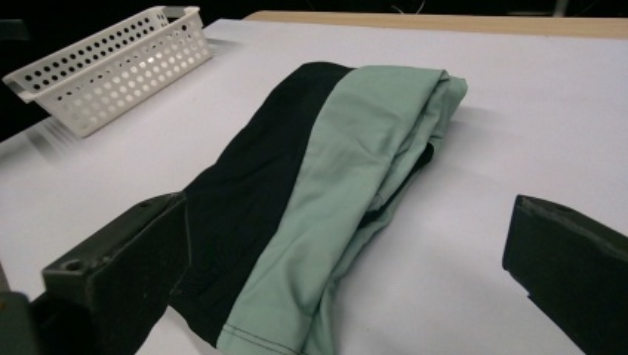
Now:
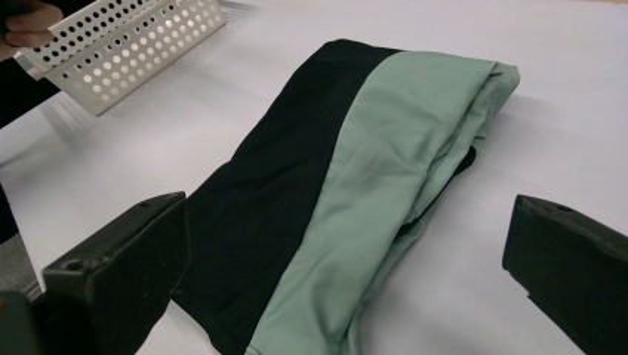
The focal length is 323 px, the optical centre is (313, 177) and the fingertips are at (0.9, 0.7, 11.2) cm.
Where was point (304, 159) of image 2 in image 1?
[280, 155]
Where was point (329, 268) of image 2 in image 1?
[302, 246]
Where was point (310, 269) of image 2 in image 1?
[284, 249]
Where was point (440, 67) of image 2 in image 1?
[397, 75]
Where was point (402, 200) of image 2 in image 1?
[368, 186]
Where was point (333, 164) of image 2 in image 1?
[307, 158]
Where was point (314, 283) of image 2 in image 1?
[288, 260]
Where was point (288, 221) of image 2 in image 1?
[265, 209]
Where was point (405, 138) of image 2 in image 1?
[370, 134]
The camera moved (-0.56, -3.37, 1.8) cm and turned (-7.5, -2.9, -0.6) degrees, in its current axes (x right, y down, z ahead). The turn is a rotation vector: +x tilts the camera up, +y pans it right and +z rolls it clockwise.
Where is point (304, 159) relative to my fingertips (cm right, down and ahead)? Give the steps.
Match in image 1: (280, 155)
Lens distortion: small
Corrected for the turn = (280, 155) rotated by (7.5, 2.9, 0.6) degrees = (296, 112)
Shift in y = 112 − 159 = -47 px
Pixels from centre = 112 − 177 = -65 px
Depth = (focal length × move down − pixels from centre × move ahead) / shift = (323 × (-3.37) − (-65) × 1.8) / (-47) = (-1088.51 − (-117)) / (-47) = -971.51 / (-47) = 20.7 cm
Right of the camera = (x − centre x) × depth / focal length = (304 − 313) × 20.7 / 323 = -0.6 cm
Down from the camera = (y − centre y) × depth / focal length = (159 − 177) × 20.7 / 323 = -1.2 cm
From the fingertips = (right, down, depth) − fingertips = (-0.6, -1.2, 20.7) − (0.9, 0.7, 11.2) = (-1.5, -1.9, 9.5) cm
Is that point where the fingertips would close? no
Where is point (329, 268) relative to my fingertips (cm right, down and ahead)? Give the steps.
Match in image 1: (302, 246)
Lens distortion: small
Corrected for the turn = (302, 246) rotated by (7.5, 2.9, 0.6) degrees = (318, 203)
Shift in y = 203 − 268 = -65 px
Pixels from centre = 203 − 177 = 26 px
Depth = (focal length × move down − pixels from centre × move ahead) / shift = (323 × (-3.37) − 26 × 1.8) / (-65) = (-1088.51 − 46.8) / (-65) = -1135.31 / (-65) = 17.5 cm
Right of the camera = (x − centre x) × depth / focal length = (329 − 313) × 17.5 / 323 = 0.9 cm
Down from the camera = (y − centre y) × depth / focal length = (268 − 177) × 17.5 / 323 = 4.9 cm
From the fingertips = (right, down, depth) − fingertips = (0.9, 4.9, 17.5) − (0.9, 0.7, 11.2) = (0.0, 4.2, 6.3) cm
Is that point where the fingertips would close? no
